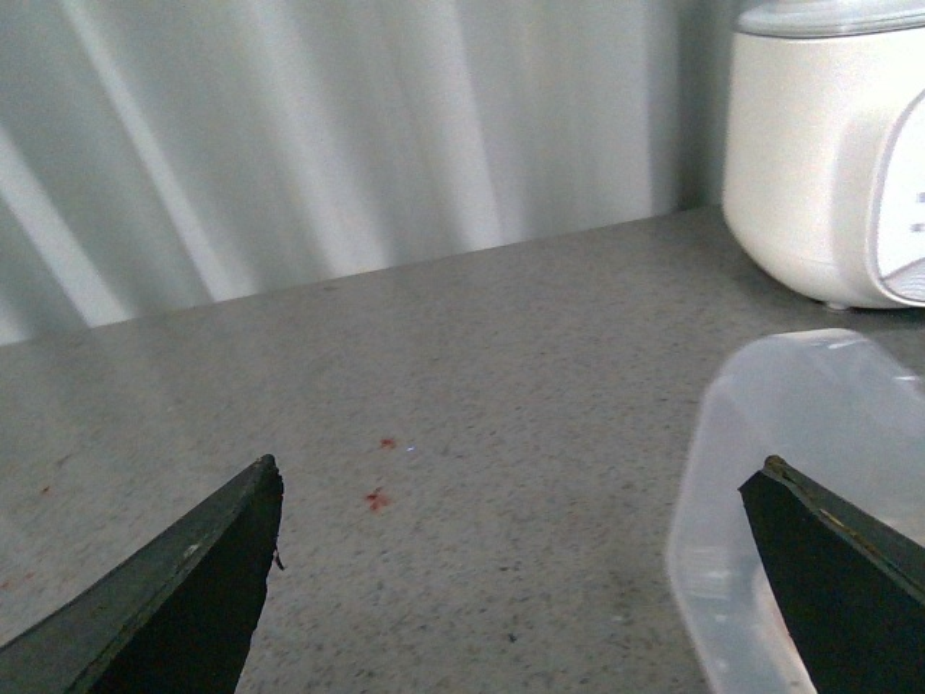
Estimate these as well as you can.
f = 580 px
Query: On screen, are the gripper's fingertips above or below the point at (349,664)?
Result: above
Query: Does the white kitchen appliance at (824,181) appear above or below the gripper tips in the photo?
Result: above
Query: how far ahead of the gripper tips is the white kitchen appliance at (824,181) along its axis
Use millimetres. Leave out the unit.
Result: 252
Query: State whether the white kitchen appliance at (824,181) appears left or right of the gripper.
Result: right
